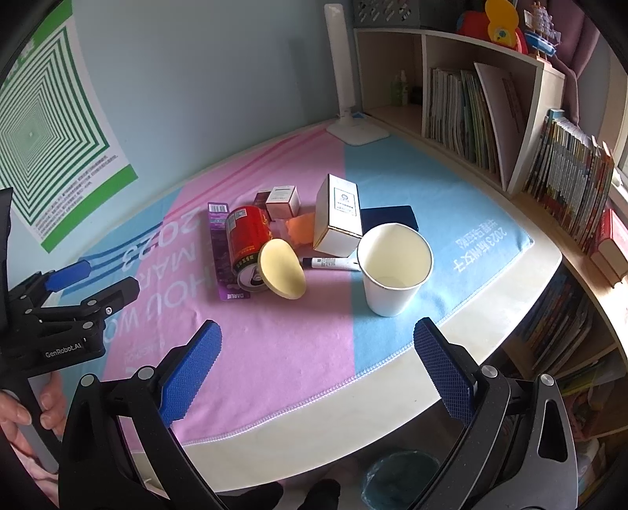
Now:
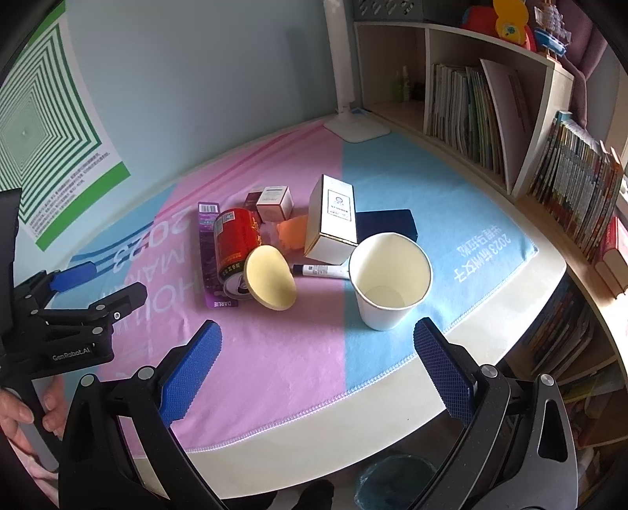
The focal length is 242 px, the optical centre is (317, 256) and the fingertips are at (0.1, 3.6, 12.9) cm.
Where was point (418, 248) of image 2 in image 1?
[419, 236]
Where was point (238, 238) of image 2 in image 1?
[251, 233]
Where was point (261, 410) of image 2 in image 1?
[273, 397]
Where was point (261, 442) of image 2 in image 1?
[273, 429]
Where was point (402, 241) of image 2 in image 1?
[405, 231]
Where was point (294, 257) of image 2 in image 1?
[303, 251]
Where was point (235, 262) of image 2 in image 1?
[249, 254]
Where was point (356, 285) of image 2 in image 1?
[365, 270]
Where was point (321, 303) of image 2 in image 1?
[329, 293]
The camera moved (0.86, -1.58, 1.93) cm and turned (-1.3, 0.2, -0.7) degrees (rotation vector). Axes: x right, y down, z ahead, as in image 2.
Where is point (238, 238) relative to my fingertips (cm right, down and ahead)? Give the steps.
Same point in image 1: (251, 233)
Lens distortion: small
With the camera's turn undone = (251, 233) rotated by (1.3, -0.2, 0.7) degrees = (250, 227)
Disparity in x = 250 - 238 = 12 px
Pixels from centre = 250 - 317 = -67 px
Depth = (focal length × move right - pixels from centre × move ahead) / disparity = (242 × 0.86 - (-67) × 1.93) / 12 = (208.12 - (-129.31)) / 12 = 337.43 / 12 = 28.1 cm
Right of the camera ≈ -9.5 cm
Down from the camera ≈ -2.2 cm
Offset = (right, down, depth) - fingertips = (-9.5, -2.2, 28.1) - (0.1, 3.6, 12.9) = (-9.6, -5.8, 15.2) cm
Would the fingertips close on that exact spot? no
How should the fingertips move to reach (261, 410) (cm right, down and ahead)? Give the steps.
Same point in image 1: (273, 397)
Lens distortion: too large to triangulate
Depth ≈ 21.3 cm
Right of the camera ≈ -5.9 cm
Down from the camera ≈ 16.4 cm
Offset = (right, down, depth) - fingertips = (-5.9, 16.4, 21.3) - (0.1, 3.6, 12.9) = (-6.0, 12.8, 8.4) cm
Would the fingertips close on that exact spot? no
